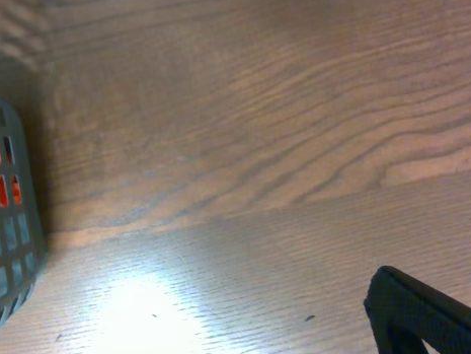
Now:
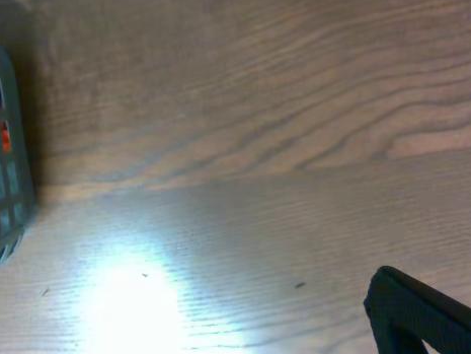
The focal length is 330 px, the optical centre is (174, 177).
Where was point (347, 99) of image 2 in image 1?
[338, 133]
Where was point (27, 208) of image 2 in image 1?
[38, 256]
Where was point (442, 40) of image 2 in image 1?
[421, 73]
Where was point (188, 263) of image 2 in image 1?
[197, 301]
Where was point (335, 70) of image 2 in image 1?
[323, 107]
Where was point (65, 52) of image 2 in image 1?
[69, 106]
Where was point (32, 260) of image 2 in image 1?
[45, 306]
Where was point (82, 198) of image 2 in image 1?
[90, 242]
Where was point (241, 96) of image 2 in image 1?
[236, 137]
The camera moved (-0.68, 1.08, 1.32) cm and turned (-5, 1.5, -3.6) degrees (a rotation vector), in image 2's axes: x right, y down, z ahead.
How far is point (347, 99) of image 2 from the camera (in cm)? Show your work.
Match in image 1: (338, 133)
Lens distortion: small
With the camera's turn undone = (338, 133) rotated by (5, -1.5, 3.6) degrees = (333, 114)
Shift in y = 114 - 99 = 15 px
Pixels from centre = 114 - 177 = -63 px
Depth = (focal length · move down - pixels from centre · move ahead) / shift = (330 · 1.08 - (-63) · 1.32) / 15 = (356.4 - (-83.16)) / 15 = 439.56 / 15 = 29.3 cm
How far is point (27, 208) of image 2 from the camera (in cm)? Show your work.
Match in image 1: (38, 256)
Lens distortion: small
With the camera's turn undone = (38, 256) rotated by (5, -1.5, 3.6) degrees = (26, 218)
Shift in y = 218 - 208 = 10 px
Pixels from centre = 218 - 177 = 41 px
Depth = (focal length · move down - pixels from centre · move ahead) / shift = (330 · 1.08 - 41 · 1.32) / 10 = (356.4 - 54.12) / 10 = 302.28 / 10 = 30.2 cm
